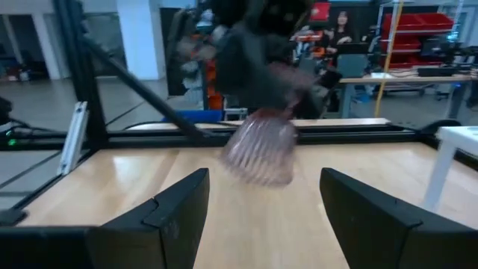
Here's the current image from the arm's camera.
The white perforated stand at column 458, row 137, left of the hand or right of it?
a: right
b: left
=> a
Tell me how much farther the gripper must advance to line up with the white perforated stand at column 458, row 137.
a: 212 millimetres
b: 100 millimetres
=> b
